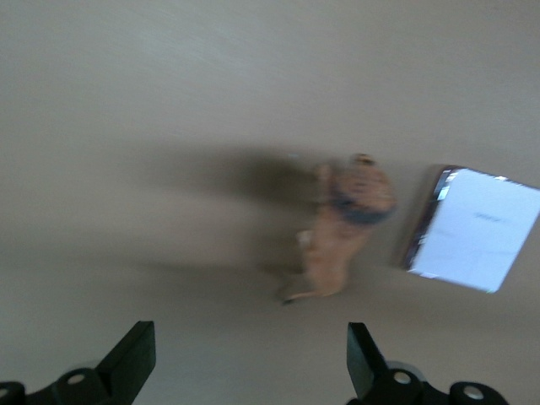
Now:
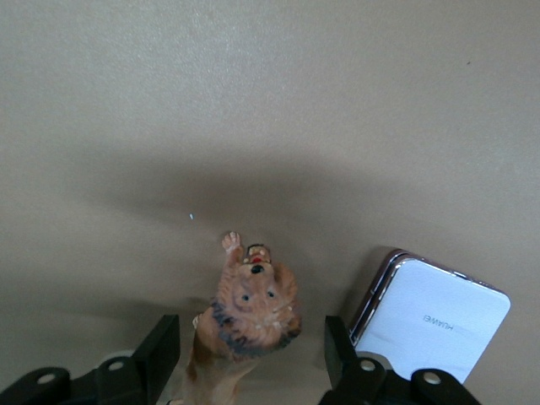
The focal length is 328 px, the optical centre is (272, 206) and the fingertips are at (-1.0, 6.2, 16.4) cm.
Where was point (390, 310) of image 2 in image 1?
[448, 211]
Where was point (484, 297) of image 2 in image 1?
[524, 194]
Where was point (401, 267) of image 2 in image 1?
[454, 175]
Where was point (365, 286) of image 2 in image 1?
[424, 197]
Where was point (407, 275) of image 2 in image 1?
[460, 181]
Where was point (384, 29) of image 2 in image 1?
out of view
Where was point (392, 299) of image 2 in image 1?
[449, 202]
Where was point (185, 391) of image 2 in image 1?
[313, 271]
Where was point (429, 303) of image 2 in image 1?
[480, 202]
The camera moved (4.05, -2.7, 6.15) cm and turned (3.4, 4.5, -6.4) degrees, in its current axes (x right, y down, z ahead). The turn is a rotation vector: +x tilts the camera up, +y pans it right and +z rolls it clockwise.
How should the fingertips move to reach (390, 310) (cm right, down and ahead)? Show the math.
Match in image 1: (448, 211)
Lens distortion: small
Without the rotation = (448, 211) rotated by (-3.4, -4.5, 6.4) degrees = (414, 247)
Shift in y = 247 - 310 = -63 px
Pixels from centre = 247 - 206 = 41 px
Depth = (focal length * move down - pixels from centre * move ahead) / shift = (328 * (-2.7) - 41 * 6.15) / (-63) = (-885.6 - 252.15) / (-63) = -1137.75 / (-63) = 18.1 cm
Right of the camera = (x - centre x) * depth / focal length = (390 - 272) * 18.1 / 328 = 6.5 cm
Down from the camera = (y - centre y) * depth / focal length = (310 - 206) * 18.1 / 328 = 5.7 cm
Offset = (right, down, depth) - fingertips = (6.5, 5.7, 18.1) - (-1.0, 6.2, 16.4) = (7.5, -0.5, 1.7) cm
Is that point where the fingertips would close? no
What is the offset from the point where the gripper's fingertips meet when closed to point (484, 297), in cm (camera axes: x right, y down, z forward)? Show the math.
Match in image 1: (524, 194)
Lens distortion: small
Without the rotation = (524, 194) rotated by (-3.4, -4.5, 6.4) degrees = (485, 239)
Shift in y = 239 - 297 = -58 px
Pixels from centre = 239 - 206 = 33 px
Depth = (focal length * move down - pixels from centre * move ahead) / shift = (328 * (-2.7) - 33 * 6.15) / (-58) = (-885.6 - 202.95) / (-58) = -1088.55 / (-58) = 18.8 cm
Right of the camera ≈ 12.3 cm
Down from the camera ≈ 5.3 cm
Offset = (right, down, depth) - fingertips = (12.3, 5.3, 18.8) - (-1.0, 6.2, 16.4) = (13.3, -0.9, 2.4) cm
Is that point where the fingertips would close? no
